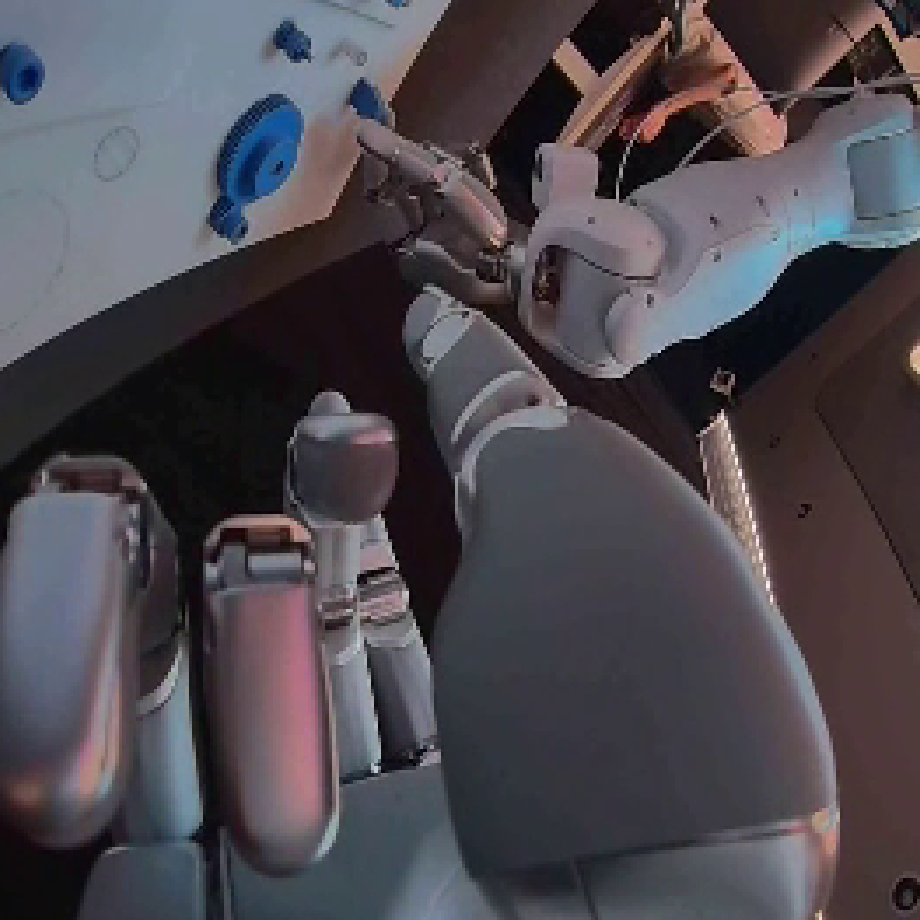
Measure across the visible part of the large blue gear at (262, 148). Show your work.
True span ≈ 7.6 cm
Opposite edges: (210, 218), (294, 106)
Apparent span = sqrt((294 - 210)^2 + (218 - 106)^2) = 140 px
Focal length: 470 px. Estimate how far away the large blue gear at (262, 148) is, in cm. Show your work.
Depth = focal length * true span / apparent span = 470 * 7.6 / 140 = 25.5 cm
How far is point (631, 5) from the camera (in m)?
1.232
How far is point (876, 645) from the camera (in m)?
1.159
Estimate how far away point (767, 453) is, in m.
2.040
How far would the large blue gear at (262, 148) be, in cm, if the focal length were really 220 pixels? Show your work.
Depth = focal length * true span / apparent span = 220 * 7.6 / 140 = 11.9 cm
